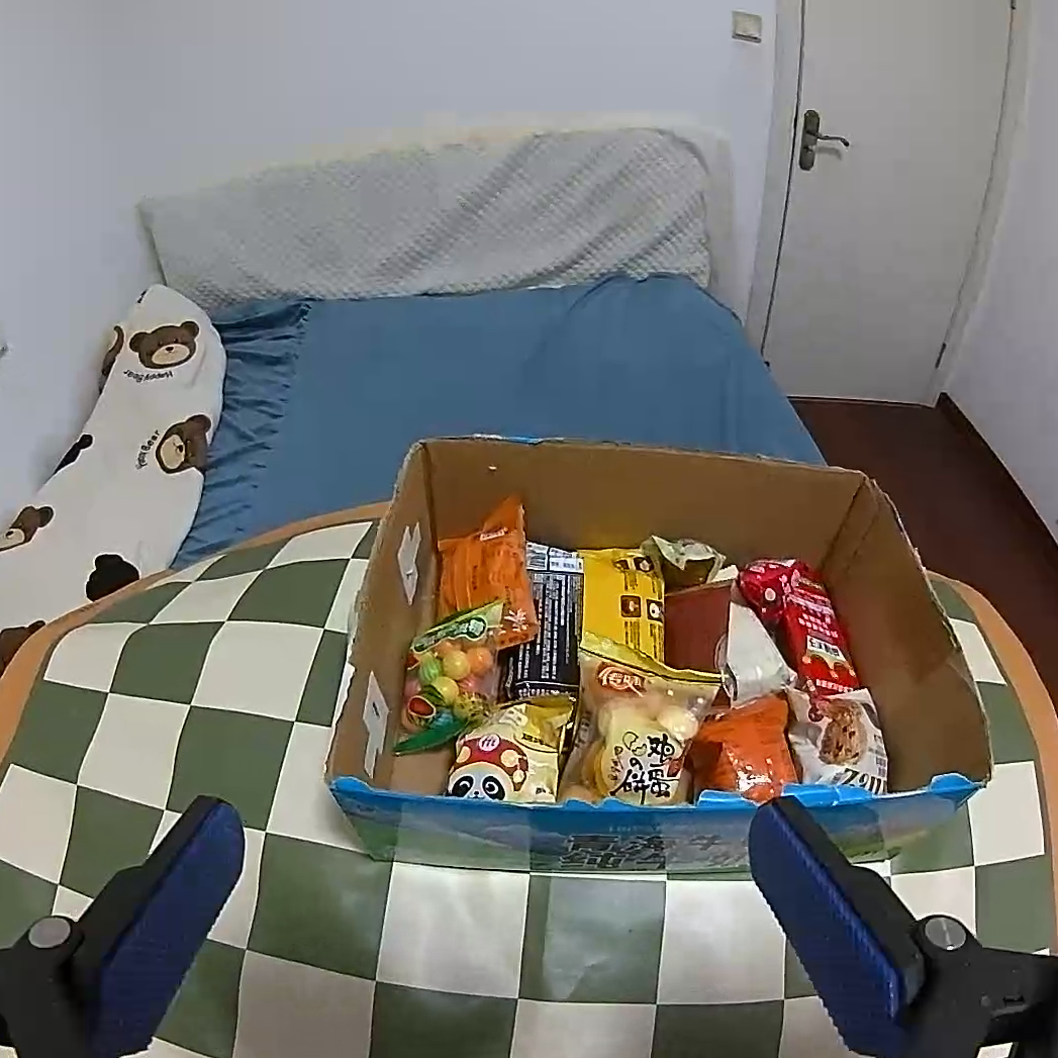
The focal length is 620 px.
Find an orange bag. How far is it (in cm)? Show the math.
Location: (485, 571)
Endpoints: (436, 580), (526, 570)
Span in pixels = √((526 − 436)² + (580 − 570)²) = 91 px
Actual span ≈ 6.1 cm
Distance = focal length × actual span ÷ span in pixels = 620 × 6.1 ÷ 91 = 41.6 cm
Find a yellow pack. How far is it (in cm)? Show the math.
Location: (621, 591)
Endpoints: (583, 606), (664, 606)
Span in pixels = 664 − 583 = 81 px
Actual span ≈ 5.6 cm
Distance = focal length × actual span ÷ span in pixels = 620 × 5.6 ÷ 81 = 42.9 cm
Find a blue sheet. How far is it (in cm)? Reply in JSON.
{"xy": [520, 379], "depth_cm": 120.5}
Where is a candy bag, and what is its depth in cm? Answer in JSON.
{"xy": [450, 667], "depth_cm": 37.0}
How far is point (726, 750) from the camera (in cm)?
32.8
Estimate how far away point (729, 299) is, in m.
1.59
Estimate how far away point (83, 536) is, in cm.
92.0
